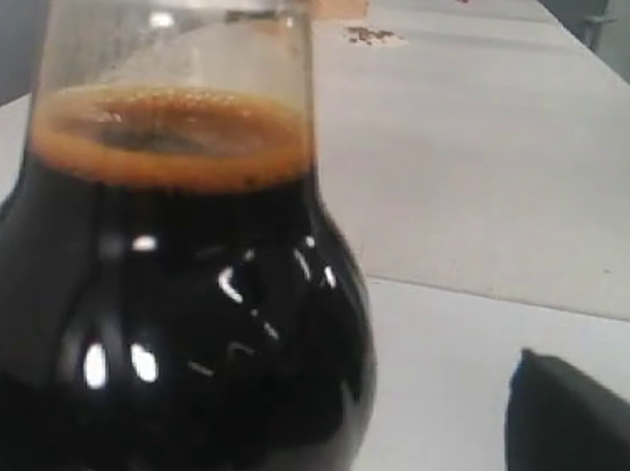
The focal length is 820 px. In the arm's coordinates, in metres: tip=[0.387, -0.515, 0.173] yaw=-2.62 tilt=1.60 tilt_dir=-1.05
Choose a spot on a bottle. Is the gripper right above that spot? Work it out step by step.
Bottle: pixel (157, 361)
Going straight down, the gripper lands at: (227, 410)
Offset right in the image ≈ -0.009 m
Offset up in the image ≈ -0.014 m (measured parallel to the ground, though from here the point appears above the landing spot)
Image right, in the arm's axes = (cos(yaw), sin(yaw)) = (cos(-2.62), sin(-2.62)) = (-0.867, -0.498)
Image up, in the arm's axes = (-sin(yaw), cos(yaw)) = (0.498, -0.867)
Move = offset right × image right + offset up × image up = -0.009 × (-0.867, -0.498) + (-0.014) × (0.498, -0.867) = (0.001, 0.017) m
New position = tip + move = (0.387, -0.515) + (0.001, 0.017) = (0.388, -0.498) m
Length of the move = √(0.001² + 0.017²) = 0.017 m
Lined up (within 0.02 m)? 0.017 < 0.02, so yes
